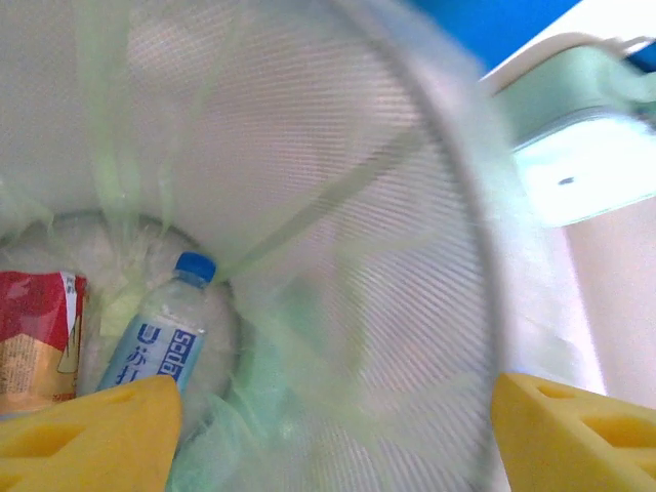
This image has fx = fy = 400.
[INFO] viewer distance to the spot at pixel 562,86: 407 mm
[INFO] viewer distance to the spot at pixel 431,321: 162 mm
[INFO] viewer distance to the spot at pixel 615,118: 389 mm
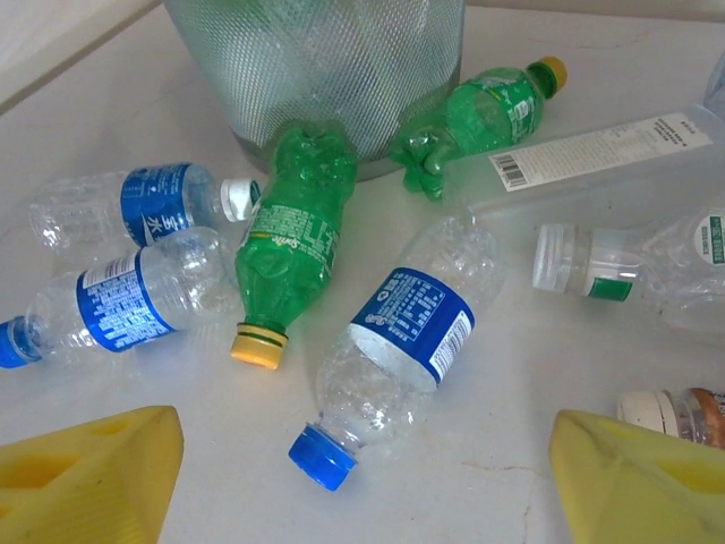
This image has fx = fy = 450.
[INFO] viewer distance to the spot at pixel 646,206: 292 mm
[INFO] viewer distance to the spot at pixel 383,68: 291 mm
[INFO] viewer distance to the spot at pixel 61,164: 449 mm
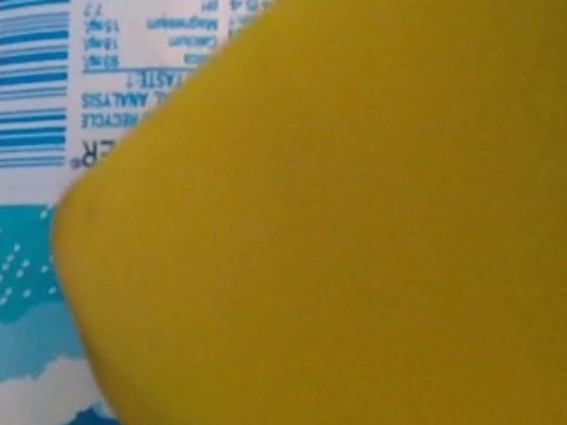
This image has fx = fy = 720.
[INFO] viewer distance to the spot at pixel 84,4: 58 mm
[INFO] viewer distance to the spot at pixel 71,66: 58 mm
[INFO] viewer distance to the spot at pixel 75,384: 56 mm
